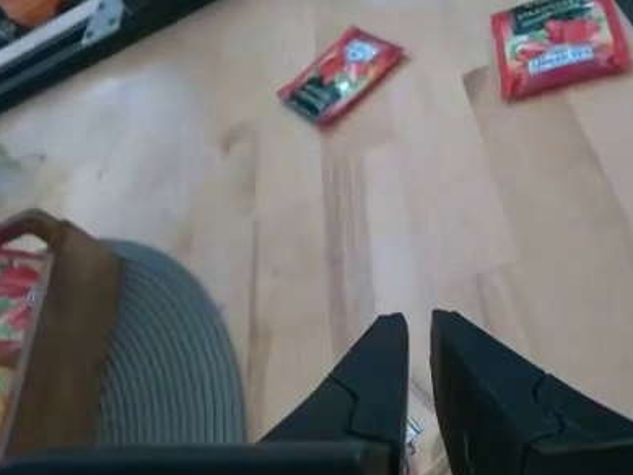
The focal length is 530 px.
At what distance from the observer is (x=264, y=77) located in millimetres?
408

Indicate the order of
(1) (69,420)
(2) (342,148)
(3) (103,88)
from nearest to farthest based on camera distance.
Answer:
(1) (69,420)
(2) (342,148)
(3) (103,88)

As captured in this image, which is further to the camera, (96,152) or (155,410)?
(96,152)

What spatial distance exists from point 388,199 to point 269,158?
0.338 feet

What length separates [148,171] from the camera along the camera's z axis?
414 millimetres

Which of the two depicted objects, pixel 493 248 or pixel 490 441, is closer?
pixel 490 441

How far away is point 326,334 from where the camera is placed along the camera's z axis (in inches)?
9.99

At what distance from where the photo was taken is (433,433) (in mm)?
204

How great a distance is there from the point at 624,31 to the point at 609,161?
88mm

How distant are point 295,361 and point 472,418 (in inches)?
7.24

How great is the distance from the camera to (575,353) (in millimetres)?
192

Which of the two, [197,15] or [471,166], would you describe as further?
[197,15]

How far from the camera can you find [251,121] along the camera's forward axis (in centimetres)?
38.3

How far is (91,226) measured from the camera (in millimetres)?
409

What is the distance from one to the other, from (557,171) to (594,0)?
0.378 feet

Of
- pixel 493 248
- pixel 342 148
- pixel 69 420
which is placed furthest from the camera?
pixel 342 148

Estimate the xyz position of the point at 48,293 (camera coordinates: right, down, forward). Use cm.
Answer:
(-14.7, 3.1, 30.4)

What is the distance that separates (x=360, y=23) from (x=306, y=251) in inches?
7.70

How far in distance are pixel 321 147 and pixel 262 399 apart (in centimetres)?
15.6

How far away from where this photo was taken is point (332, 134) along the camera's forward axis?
331 mm

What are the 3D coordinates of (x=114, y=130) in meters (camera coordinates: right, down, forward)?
(-0.178, -0.095, 0.484)

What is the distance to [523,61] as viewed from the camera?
277 millimetres

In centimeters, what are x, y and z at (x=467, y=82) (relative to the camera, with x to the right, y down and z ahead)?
(8.8, -9.0, 29.8)
